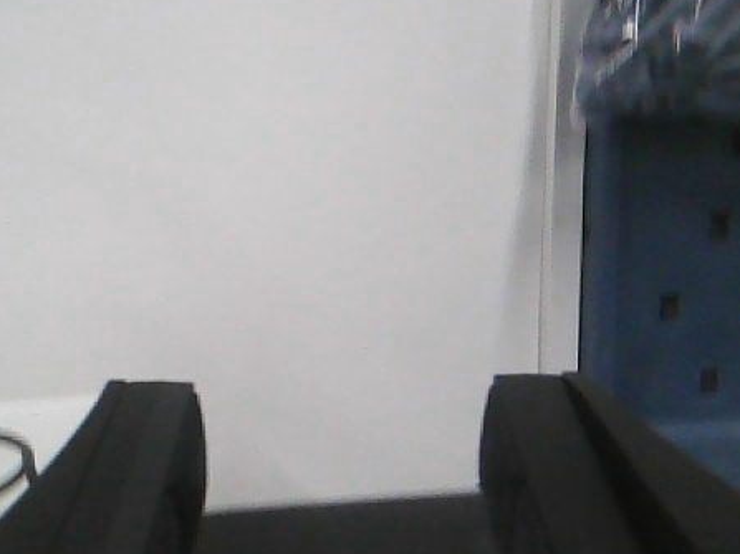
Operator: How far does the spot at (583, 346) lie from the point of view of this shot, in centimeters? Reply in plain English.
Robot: The distance between the camera and the spot at (583, 346) comes out to 62.5 cm.
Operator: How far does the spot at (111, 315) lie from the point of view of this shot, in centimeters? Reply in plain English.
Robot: The distance between the camera and the spot at (111, 315) comes out to 58.7 cm.
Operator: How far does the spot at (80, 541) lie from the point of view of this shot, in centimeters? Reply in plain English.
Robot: The distance between the camera and the spot at (80, 541) comes out to 7.9 cm.
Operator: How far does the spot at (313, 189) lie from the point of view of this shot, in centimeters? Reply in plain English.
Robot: The distance between the camera and the spot at (313, 189) comes out to 58.9 cm.
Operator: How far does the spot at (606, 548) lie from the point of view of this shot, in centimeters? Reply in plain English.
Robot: The distance between the camera and the spot at (606, 548) comes out to 8.3 cm.
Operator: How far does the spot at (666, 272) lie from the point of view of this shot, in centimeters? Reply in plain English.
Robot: The distance between the camera and the spot at (666, 272) comes out to 60.2 cm.
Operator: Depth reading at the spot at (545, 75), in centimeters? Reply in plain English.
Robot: Measured from the camera, the spot at (545, 75) is 59.0 cm away.
